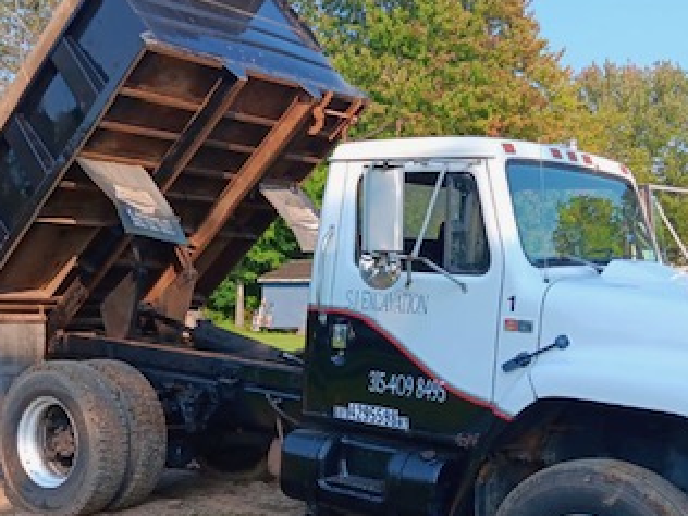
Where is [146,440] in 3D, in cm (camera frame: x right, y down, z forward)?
(-137, 127, 725)

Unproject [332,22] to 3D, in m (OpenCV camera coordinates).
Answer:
(-0.50, -8.89, 40.77)

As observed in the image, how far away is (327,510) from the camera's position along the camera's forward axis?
20.2 ft

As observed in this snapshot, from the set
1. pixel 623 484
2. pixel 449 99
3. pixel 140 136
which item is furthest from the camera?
pixel 449 99

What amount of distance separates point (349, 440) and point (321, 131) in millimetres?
2709

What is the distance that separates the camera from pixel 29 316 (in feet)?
26.5

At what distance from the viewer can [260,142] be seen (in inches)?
308

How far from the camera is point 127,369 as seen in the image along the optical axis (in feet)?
24.7

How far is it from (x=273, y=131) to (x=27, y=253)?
201 cm

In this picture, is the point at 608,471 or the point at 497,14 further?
the point at 497,14

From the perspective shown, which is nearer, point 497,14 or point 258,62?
point 258,62

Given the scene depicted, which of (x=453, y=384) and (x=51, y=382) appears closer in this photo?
(x=453, y=384)

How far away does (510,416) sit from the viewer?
209 inches

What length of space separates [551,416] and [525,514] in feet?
1.78

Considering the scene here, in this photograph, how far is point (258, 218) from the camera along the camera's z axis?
8.71 meters

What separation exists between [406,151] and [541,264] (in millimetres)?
958

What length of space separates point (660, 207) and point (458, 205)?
5.40ft

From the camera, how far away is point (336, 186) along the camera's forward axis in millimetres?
6132

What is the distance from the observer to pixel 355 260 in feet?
19.7

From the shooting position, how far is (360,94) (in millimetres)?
7931

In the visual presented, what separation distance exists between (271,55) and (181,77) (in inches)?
33.9

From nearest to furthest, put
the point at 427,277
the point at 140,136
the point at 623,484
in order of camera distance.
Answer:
the point at 623,484, the point at 427,277, the point at 140,136

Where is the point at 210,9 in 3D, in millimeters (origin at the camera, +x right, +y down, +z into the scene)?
(-934, -1729, 7394)
